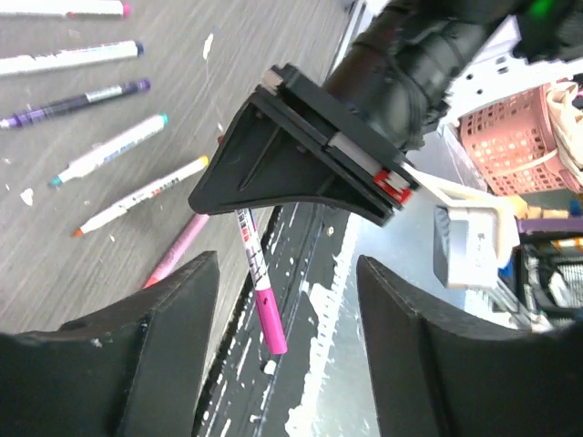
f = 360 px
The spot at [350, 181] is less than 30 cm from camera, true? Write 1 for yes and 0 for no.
1

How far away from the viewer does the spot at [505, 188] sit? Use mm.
826 mm

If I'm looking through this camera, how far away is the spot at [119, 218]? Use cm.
28.8 cm

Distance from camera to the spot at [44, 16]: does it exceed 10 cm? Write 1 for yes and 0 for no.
1

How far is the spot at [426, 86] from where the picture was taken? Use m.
0.179 m

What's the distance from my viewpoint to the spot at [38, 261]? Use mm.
246 mm

